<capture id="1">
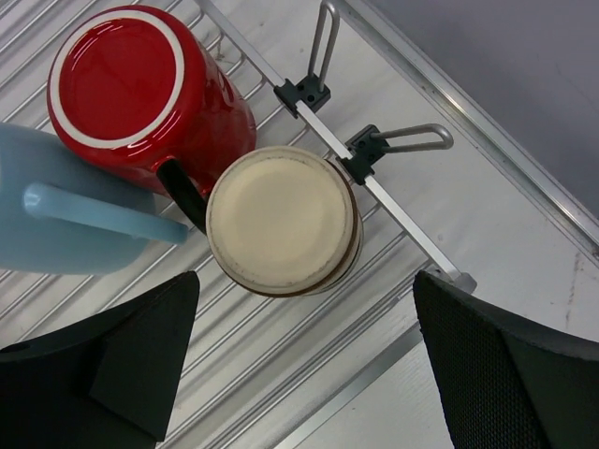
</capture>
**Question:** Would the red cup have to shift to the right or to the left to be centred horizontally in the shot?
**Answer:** right

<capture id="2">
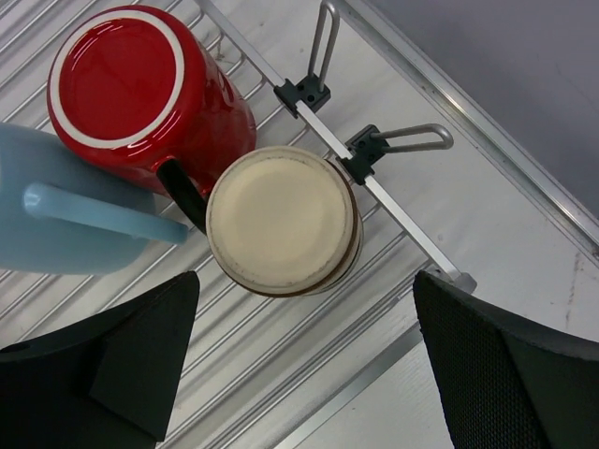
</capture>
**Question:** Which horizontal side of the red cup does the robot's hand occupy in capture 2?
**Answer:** right

